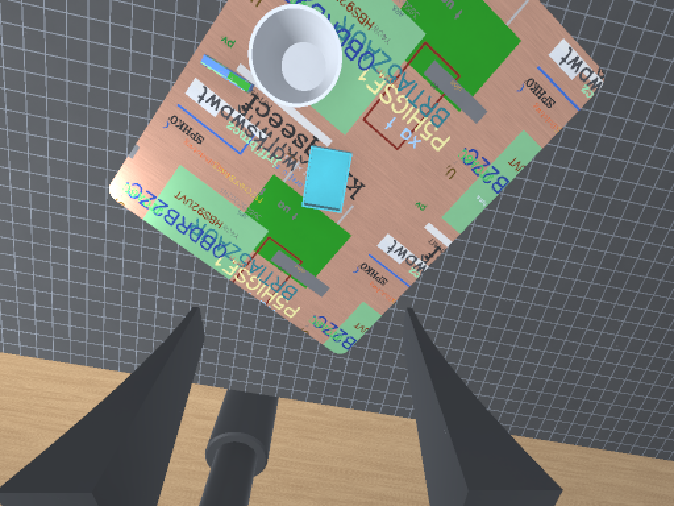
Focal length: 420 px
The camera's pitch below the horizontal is 70°.
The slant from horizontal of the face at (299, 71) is 0°.
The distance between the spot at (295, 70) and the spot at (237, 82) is 0.06 m.
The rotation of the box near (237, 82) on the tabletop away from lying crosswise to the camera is 32°.
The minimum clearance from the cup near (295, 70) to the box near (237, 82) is 0.03 m.
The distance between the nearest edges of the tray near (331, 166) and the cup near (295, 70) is 0.05 m.
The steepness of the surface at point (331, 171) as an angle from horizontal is 0°.
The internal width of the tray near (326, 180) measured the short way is 0.04 m.
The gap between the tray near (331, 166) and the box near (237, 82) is 0.08 m.
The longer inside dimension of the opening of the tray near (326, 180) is 0.06 m.
